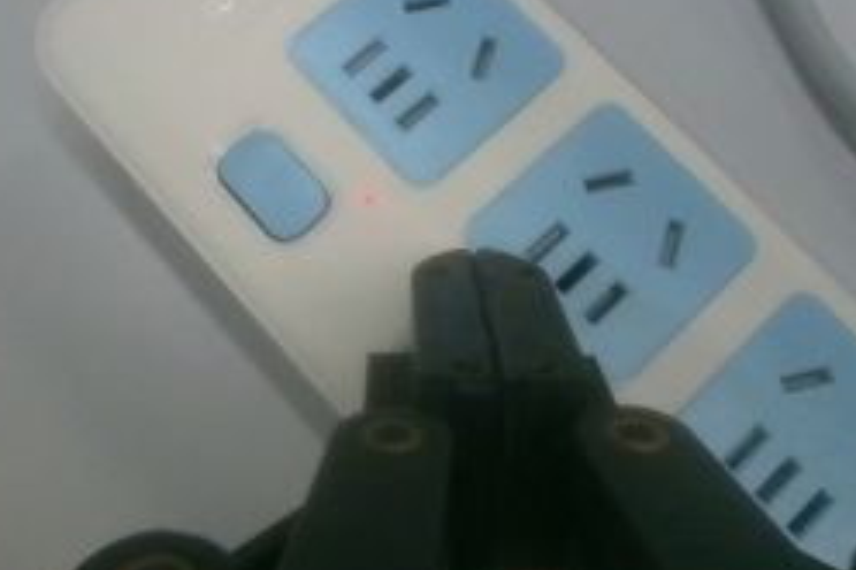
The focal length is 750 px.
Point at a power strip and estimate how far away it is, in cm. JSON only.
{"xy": [505, 226], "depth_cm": 11.6}
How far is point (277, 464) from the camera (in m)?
0.136
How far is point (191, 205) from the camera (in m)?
0.116
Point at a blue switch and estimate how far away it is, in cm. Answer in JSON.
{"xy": [270, 188], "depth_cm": 11.7}
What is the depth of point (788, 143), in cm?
15.2
